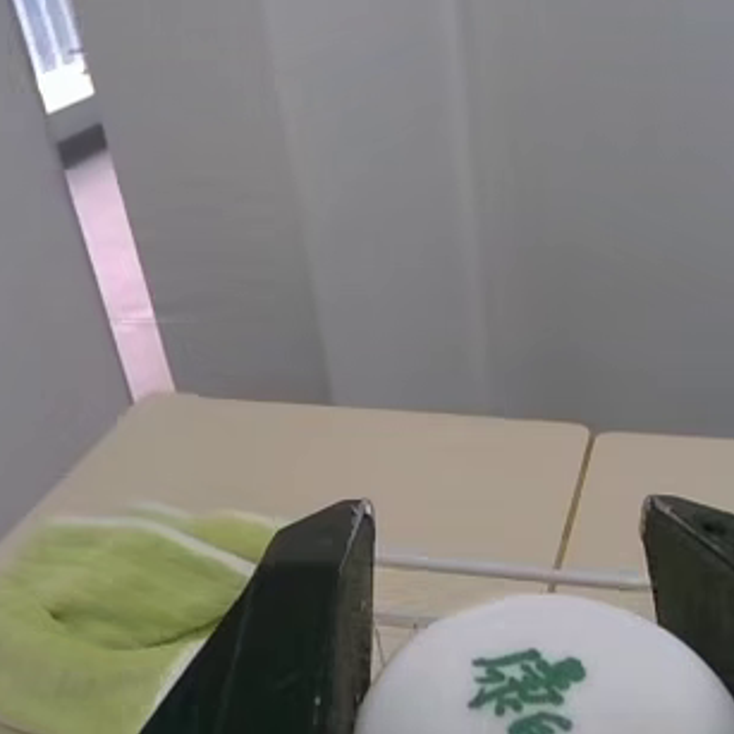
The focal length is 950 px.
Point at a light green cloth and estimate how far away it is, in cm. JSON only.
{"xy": [89, 627], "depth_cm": 50.2}
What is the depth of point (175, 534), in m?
0.534
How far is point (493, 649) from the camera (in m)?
0.076
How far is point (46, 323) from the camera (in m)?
0.904
